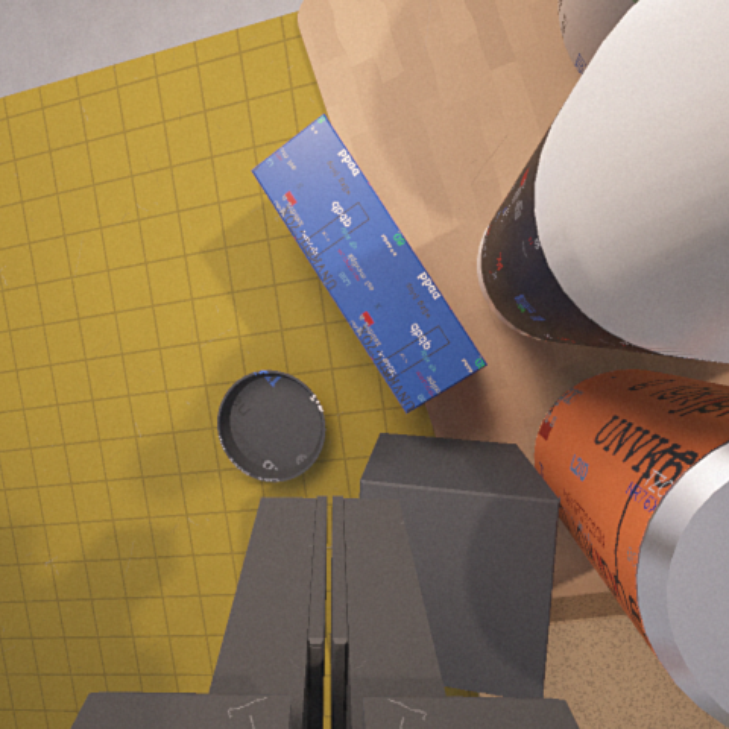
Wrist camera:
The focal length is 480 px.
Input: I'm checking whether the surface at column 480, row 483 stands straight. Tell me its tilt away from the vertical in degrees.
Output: 0 degrees
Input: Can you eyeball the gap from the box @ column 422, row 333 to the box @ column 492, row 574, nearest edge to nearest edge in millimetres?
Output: 18 millimetres
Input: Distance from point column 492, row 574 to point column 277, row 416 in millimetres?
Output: 120 millimetres
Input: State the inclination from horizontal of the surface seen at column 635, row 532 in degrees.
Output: 90 degrees
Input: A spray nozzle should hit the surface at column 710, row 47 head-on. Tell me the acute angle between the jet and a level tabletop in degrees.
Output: 29 degrees
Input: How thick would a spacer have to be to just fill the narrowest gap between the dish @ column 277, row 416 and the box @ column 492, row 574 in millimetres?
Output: 25 millimetres
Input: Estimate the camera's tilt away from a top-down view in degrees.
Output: 8 degrees
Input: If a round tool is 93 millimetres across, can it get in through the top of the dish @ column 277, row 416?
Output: no
